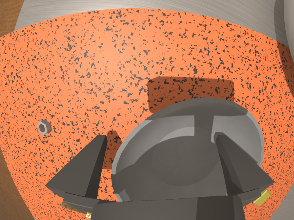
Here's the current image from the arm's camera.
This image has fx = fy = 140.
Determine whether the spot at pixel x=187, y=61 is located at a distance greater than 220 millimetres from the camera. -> no
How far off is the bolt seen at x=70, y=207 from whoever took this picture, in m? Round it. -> 0.13 metres
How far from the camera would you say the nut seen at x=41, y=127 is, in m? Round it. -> 0.12 metres
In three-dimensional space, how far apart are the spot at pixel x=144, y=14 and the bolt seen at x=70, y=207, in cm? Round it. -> 23 centimetres
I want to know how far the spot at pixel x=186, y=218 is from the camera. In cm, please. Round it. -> 3 centimetres
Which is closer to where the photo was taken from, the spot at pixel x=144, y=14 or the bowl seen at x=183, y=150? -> the spot at pixel x=144, y=14
